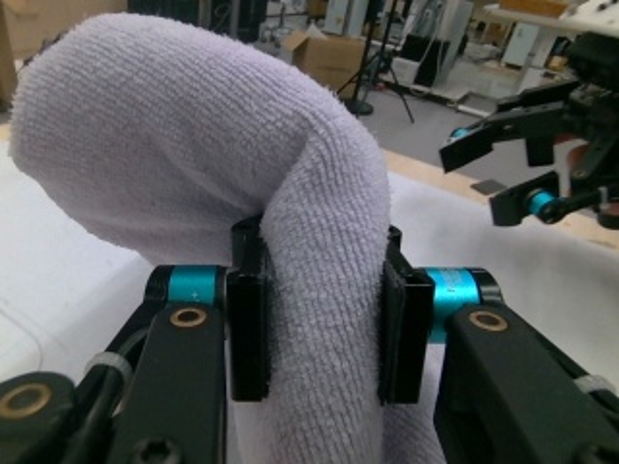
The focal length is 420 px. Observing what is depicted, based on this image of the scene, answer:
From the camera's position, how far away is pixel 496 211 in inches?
10.32

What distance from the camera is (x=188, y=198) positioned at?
0.321 feet

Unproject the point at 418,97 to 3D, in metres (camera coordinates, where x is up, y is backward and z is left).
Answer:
(1.019, -3.260, -0.818)

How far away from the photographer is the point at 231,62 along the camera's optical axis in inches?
3.41

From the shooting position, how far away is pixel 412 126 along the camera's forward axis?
104.71 inches

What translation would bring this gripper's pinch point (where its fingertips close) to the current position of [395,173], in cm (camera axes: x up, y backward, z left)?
(7.0, -34.1, -9.1)

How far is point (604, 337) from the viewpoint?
0.914ft

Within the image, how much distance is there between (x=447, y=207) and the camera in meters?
0.391

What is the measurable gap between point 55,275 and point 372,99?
9.893ft

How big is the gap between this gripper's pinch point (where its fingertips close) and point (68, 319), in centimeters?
15.4

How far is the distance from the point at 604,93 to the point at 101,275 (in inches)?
12.84

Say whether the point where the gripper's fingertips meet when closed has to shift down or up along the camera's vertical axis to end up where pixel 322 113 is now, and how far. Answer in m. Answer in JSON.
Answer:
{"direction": "up", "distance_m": 0.032}

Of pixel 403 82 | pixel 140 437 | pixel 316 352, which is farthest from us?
pixel 403 82

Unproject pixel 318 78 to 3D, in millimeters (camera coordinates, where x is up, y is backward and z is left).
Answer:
(1001, -2745, -51)

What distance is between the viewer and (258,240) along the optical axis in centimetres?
8.8

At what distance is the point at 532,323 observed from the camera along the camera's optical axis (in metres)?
0.276

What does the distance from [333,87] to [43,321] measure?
9.174 feet

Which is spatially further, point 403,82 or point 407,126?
point 403,82

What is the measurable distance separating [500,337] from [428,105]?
3.326 m

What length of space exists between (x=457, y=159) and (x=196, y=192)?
0.919 ft

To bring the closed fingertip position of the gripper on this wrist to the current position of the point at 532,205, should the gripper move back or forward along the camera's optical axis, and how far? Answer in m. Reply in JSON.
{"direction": "forward", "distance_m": 0.145}

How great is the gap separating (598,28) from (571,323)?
7.01 inches

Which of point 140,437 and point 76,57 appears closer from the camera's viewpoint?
point 140,437

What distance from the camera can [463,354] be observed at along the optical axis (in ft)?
0.224

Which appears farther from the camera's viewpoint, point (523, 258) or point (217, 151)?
point (523, 258)

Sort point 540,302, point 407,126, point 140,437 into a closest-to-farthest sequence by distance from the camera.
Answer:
point 140,437 < point 540,302 < point 407,126

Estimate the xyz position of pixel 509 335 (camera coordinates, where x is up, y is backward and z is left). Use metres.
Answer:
(-0.016, -0.069, -0.031)
